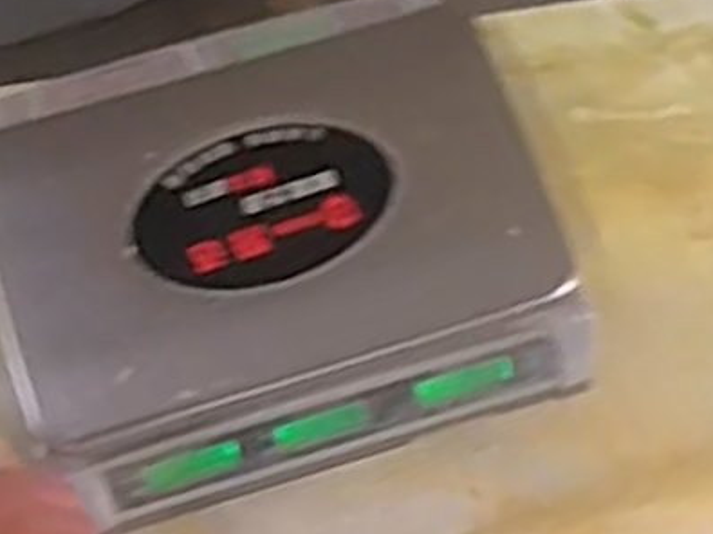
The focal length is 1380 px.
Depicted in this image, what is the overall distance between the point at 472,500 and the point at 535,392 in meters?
0.076

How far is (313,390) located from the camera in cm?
77.7

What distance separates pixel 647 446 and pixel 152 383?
0.997 ft

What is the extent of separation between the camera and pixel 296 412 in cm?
78.8

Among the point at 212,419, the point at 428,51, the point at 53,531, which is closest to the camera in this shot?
the point at 53,531

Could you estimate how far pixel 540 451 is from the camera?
2.747 feet

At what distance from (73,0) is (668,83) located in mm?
1171

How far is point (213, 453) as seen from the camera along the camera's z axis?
78.8 cm

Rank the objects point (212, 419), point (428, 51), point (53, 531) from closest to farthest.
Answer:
1. point (53, 531)
2. point (212, 419)
3. point (428, 51)

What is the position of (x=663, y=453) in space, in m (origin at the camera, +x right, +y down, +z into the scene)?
(0.187, 0.114, 0.834)

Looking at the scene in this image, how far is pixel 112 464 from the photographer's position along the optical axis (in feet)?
2.529

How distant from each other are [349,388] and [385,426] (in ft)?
0.135

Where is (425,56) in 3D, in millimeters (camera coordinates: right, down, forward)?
(42, -130, 854)

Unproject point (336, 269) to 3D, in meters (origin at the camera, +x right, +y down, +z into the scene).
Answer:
(-0.011, 0.002, 0.792)

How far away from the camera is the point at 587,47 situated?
3.302 ft

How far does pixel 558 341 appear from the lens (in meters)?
0.802

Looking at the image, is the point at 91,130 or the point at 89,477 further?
the point at 91,130

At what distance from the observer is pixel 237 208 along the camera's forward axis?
0.825 m

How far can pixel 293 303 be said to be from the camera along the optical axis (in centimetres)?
78.3

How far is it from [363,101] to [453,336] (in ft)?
0.538

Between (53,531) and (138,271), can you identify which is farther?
(138,271)

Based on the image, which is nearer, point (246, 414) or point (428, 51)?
point (246, 414)

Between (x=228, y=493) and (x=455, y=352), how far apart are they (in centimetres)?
15.8
